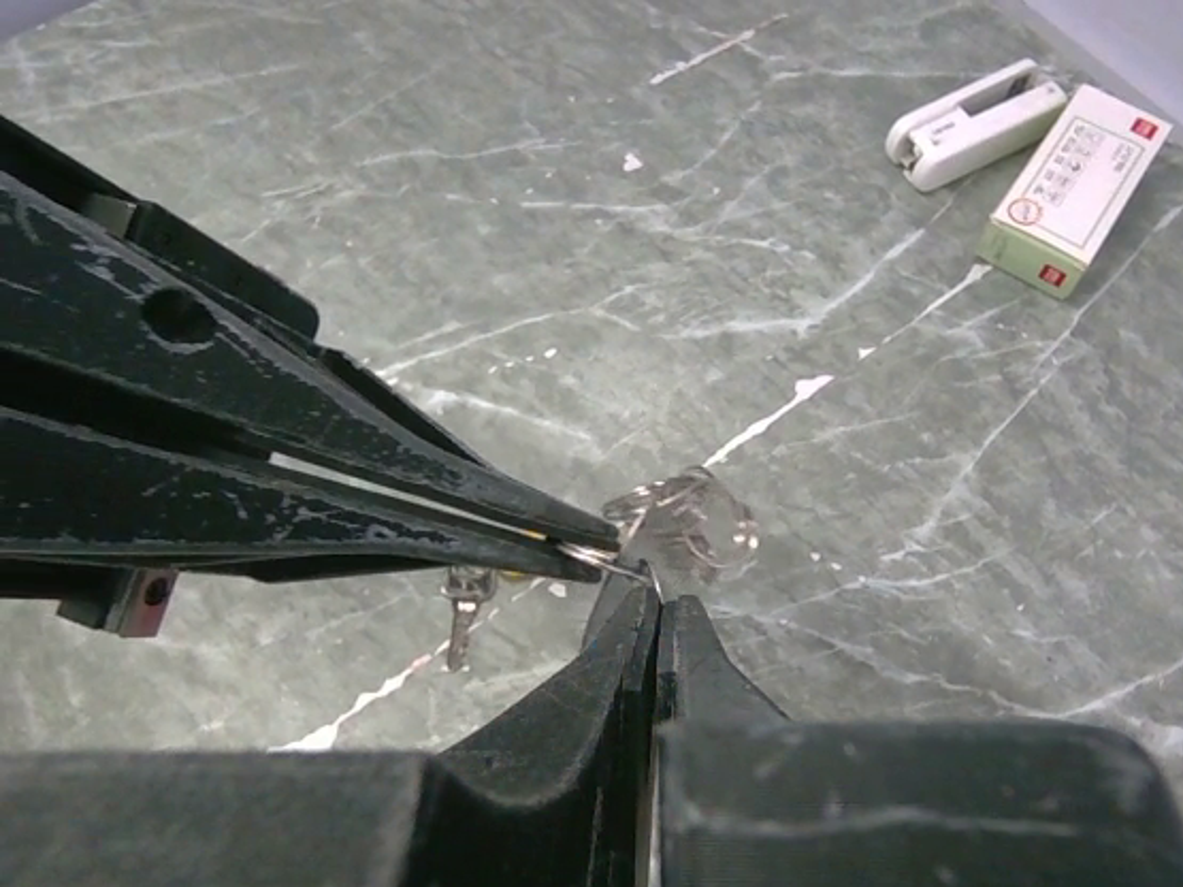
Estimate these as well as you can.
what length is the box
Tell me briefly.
The longest measurement of the box is around 4.5 inches.

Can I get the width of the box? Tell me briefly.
The width of the box is 2.1 inches.

